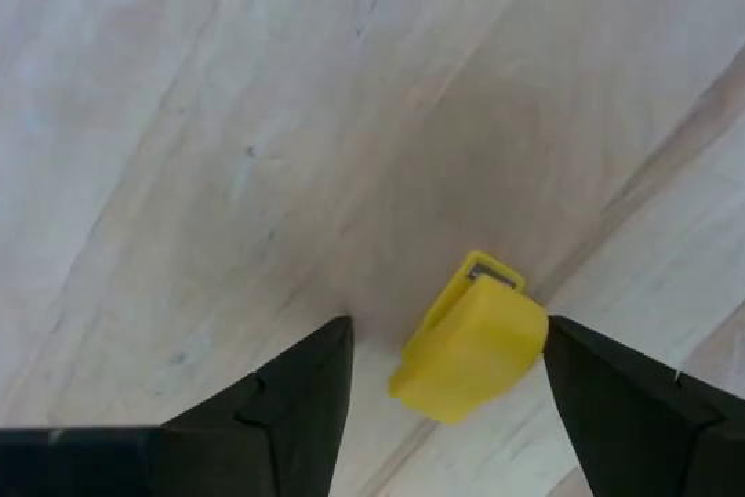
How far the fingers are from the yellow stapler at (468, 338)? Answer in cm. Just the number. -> 1.3
